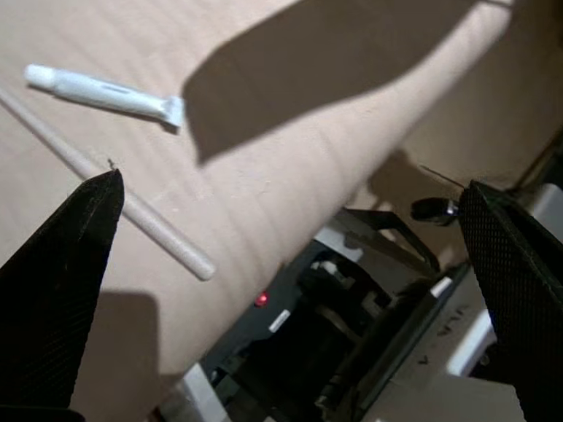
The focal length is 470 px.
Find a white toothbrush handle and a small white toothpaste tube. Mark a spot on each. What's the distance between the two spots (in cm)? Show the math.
White toothbrush handle: at (138, 211), depth ~ 21.8 cm
Small white toothpaste tube: at (87, 90), depth ~ 21.8 cm
Difference across the image ~ 6.1 cm
Depth difference = 21.8 - 21.8 = 0.0 cm
Distance = sqrt(difference across the image**2 + depth difference**2) = sqrt(6.1**2 + 0.0**2) = 6.1 cm
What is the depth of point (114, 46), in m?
0.229
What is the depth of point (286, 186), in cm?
24.6
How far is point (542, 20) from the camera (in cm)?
133.5
